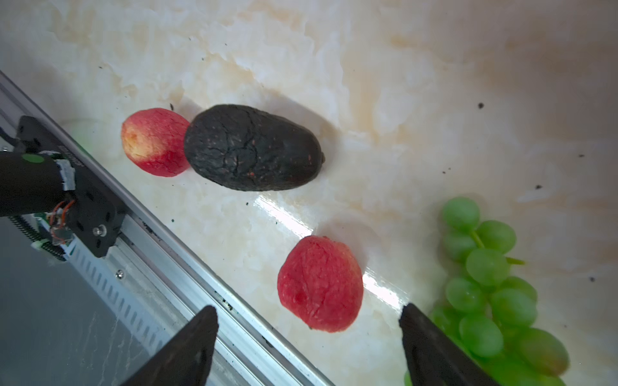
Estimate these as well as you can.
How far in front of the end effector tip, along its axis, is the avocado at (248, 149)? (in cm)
~6.5 cm.
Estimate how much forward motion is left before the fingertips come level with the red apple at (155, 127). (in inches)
~4.3 in.
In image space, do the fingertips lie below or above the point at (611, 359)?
Above.
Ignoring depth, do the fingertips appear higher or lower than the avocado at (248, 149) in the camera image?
Lower.
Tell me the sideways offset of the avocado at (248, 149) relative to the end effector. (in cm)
Left 3.3 cm.
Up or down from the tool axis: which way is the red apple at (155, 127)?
Up.
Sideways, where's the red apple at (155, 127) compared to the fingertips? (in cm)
Left 11.3 cm.
